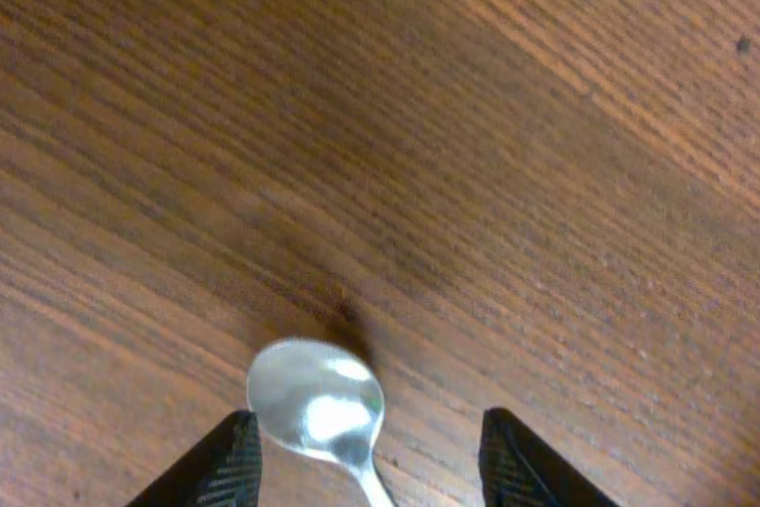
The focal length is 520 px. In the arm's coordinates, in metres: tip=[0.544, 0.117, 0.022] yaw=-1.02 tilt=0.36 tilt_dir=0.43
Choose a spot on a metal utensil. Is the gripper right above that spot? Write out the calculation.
Metal utensil: pixel (314, 386)
Going straight down, the gripper lands at: (366, 393)
Error right in the picture ≈ -0.011 m
Error up in the picture ≈ 0.002 m
Picture right, in the arm's axes = (cos(yaw), sin(yaw)) = (cos(-1.02), sin(-1.02)) = (0.523, -0.852)
Picture up, in the arm's axes = (-sin(yaw), cos(yaw)) = (0.852, 0.523)
Move = error right × picture right + error up × picture up = -0.011 × (0.523, -0.852) + 0.002 × (0.852, 0.523) = (-0.004, 0.010) m
Target = tip + move = (0.544, 0.117) + (-0.004, 0.010) = (0.540, 0.127) m
Length of the move = √((-0.004)² + 0.010²) = 0.011 m
Lined up (within 0.02 m)? 0.011 < 0.02, so yes
